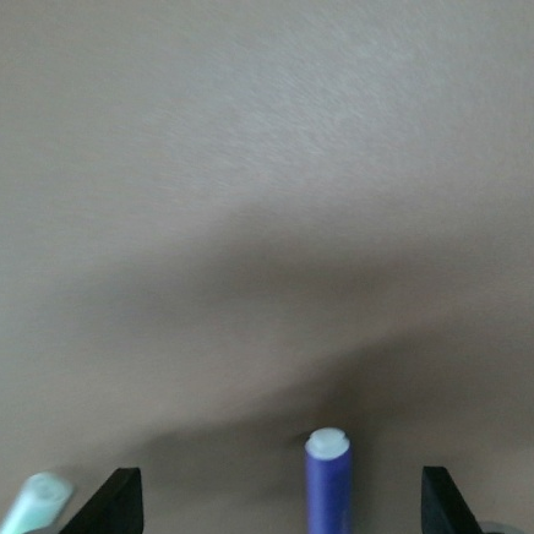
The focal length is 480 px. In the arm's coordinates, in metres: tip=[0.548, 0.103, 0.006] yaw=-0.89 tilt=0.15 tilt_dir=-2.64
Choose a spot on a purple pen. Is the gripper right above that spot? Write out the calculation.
Purple pen: at (328, 453)
Spot straight below the gripper: (285, 459)
Gap right in the picture ≈ 0.016 m
Gap up in the picture ≈ 0.009 m
Picture right, in the arm's axes = (cos(yaw), sin(yaw)) = (cos(-0.89), sin(-0.89)) = (0.629, -0.777)
Picture up, in the arm's axes = (-sin(yaw), cos(yaw)) = (0.777, 0.629)
Move = gap right × picture right + gap up × picture up = 0.016 × (0.629, -0.777) + 0.009 × (0.777, 0.629) = (0.017, -0.007) m
Goal = tip + move = (0.548, 0.103) + (0.017, -0.007) = (0.565, 0.096) m
Distance to move = √(0.017² + (-0.007)²) = 0.018 m
Lined up (within 0.02 m)? 0.018 < 0.02, so yes
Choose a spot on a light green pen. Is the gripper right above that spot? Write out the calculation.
Light green pen: at (45, 492)
Spot straight below the gripper: (285, 459)
Gap right in the picture ≈ -0.091 m
Gap up in the picture ≈ -0.012 m
Picture right, in the arm's axes = (cos(yaw), sin(yaw)) = (cos(-0.89), sin(-0.89)) = (0.629, -0.777)
Picture up, in the arm's axes = (-sin(yaw), cos(yaw)) = (0.777, 0.629)
Move = gap right × picture right + gap up × picture up = -0.091 × (0.629, -0.777) + (-0.012) × (0.777, 0.629) = (-0.067, 0.063) m
Goal = tip + move = (0.548, 0.103) + (-0.067, 0.063) = (0.481, 0.166) m
Distance to move = √((-0.067)² + 0.063²) = 0.092 m
Lined up (within 0.02 m)? 0.092 ≥ 0.02, so no
